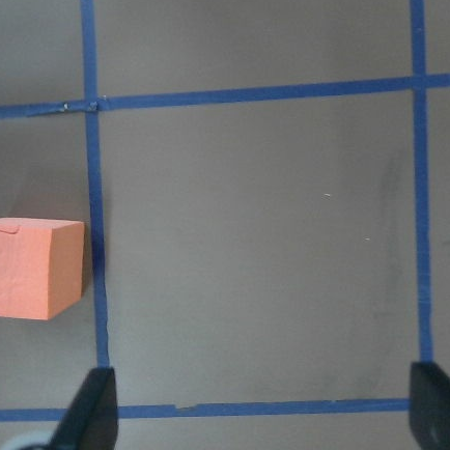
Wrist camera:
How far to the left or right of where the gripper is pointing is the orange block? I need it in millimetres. Looks like 142 millimeters left.
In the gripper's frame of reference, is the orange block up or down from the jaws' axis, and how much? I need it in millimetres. You need 3 millimeters up.
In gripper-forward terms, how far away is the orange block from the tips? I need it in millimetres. Around 147 millimeters forward.
